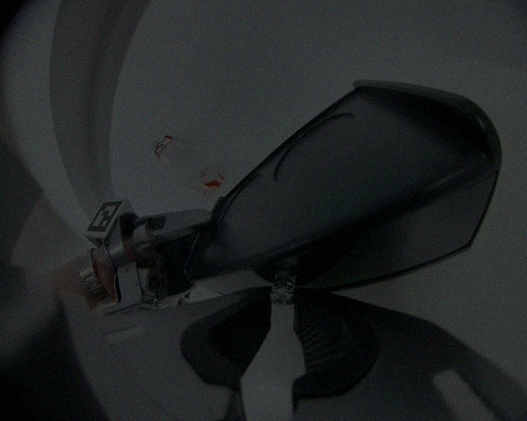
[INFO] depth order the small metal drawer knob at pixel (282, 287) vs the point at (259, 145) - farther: the point at (259, 145)
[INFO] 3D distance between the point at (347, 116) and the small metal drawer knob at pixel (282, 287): 0.140m
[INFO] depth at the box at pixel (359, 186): 0.052m
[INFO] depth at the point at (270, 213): 0.110m
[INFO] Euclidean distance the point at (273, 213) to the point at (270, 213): 0.003m
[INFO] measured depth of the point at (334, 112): 0.113m
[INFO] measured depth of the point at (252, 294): 0.090m
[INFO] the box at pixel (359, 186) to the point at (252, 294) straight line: 0.090m
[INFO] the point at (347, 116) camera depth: 0.092m
